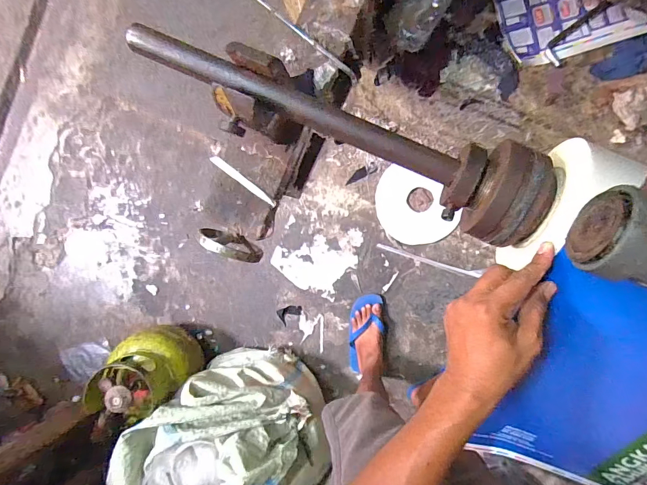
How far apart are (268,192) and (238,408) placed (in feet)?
2.292

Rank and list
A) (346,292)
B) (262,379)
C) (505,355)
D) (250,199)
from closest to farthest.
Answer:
1. (505,355)
2. (250,199)
3. (262,379)
4. (346,292)

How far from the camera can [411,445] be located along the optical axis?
0.322 m

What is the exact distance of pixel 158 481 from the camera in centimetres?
91.6

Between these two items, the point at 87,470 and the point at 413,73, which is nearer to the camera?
the point at 413,73

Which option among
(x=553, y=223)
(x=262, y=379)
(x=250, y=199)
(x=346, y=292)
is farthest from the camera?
(x=346, y=292)

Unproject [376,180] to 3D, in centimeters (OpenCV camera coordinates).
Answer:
(16.7, -19.1, 114.7)

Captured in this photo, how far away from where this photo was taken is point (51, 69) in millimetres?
1237

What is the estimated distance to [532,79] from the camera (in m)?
0.679

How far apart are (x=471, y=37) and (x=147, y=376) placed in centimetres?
110.2

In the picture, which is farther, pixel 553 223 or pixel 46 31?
pixel 46 31

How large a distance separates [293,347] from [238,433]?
329 millimetres

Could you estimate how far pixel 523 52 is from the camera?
2.231ft

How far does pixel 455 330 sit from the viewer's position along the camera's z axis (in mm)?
346

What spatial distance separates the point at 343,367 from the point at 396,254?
0.424m

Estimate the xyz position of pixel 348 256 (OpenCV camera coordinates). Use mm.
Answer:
(84, 46, 1190)

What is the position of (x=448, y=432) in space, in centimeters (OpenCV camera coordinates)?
(10.9, 16.5, 31.4)

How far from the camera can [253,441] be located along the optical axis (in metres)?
0.957

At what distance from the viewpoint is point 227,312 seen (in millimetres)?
1246

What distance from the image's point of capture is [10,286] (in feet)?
4.135

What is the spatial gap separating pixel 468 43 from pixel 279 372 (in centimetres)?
96.2

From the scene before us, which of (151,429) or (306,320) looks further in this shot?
(306,320)

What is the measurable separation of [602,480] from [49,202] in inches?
60.32
